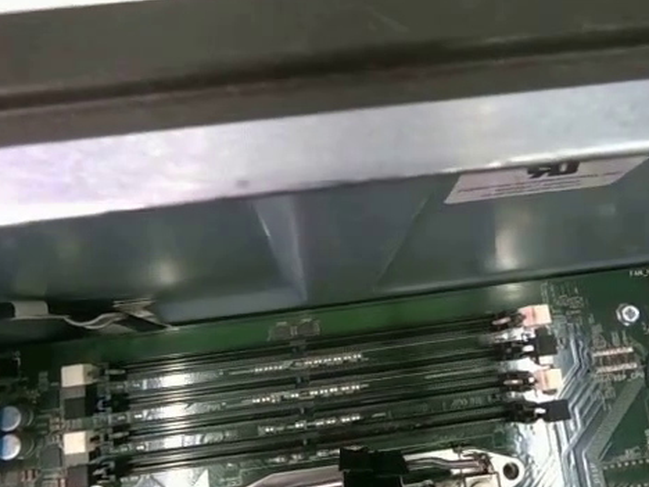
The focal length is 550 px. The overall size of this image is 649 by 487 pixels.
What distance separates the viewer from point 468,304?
194mm

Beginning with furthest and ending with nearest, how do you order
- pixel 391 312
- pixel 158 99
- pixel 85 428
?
1. pixel 391 312
2. pixel 85 428
3. pixel 158 99

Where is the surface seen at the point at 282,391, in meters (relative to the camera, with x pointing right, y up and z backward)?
(-0.014, -0.051, -0.187)

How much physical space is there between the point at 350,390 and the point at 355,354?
0.012m

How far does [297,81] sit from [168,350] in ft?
0.526

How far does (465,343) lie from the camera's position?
19.0 cm

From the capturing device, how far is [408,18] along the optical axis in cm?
4.8

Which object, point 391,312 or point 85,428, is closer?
point 85,428

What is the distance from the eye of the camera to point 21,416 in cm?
18.0

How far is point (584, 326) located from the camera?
0.194 meters

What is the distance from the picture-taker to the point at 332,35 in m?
0.048

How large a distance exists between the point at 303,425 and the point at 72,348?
85 millimetres

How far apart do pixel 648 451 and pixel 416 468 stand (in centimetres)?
8.2

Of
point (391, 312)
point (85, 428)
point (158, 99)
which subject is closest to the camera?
point (158, 99)

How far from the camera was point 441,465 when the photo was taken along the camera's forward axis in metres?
0.179

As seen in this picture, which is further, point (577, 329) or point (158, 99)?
point (577, 329)

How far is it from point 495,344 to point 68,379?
0.142 meters

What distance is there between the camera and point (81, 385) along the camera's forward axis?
6.84 inches

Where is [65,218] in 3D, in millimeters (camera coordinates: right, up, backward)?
(-22, 2, -47)

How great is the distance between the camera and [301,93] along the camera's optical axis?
48mm

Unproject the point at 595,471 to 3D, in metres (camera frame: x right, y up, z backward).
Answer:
(0.093, -0.078, -0.182)
